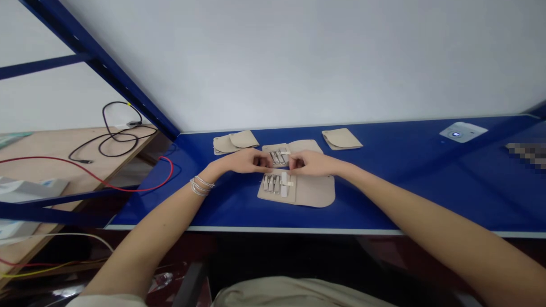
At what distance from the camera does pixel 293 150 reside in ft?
1.312

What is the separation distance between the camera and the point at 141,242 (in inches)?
7.60

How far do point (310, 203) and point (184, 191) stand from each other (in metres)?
0.248

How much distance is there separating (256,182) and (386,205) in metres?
0.241

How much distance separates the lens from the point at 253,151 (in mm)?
317

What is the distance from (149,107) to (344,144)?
1.872 ft

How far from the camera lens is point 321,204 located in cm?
28.9

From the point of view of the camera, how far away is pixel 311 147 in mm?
410

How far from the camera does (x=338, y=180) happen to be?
0.325 m

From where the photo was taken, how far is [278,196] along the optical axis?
29.7 cm

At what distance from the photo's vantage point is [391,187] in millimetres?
244

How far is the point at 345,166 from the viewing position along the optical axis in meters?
0.272

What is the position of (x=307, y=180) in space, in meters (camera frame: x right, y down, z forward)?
(0.076, 0.082, 0.327)

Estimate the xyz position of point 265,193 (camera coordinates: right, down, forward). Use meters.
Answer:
(-0.017, 0.116, 0.304)

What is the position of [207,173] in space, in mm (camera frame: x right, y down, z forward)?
(-131, 53, 272)

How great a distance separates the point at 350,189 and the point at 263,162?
205mm
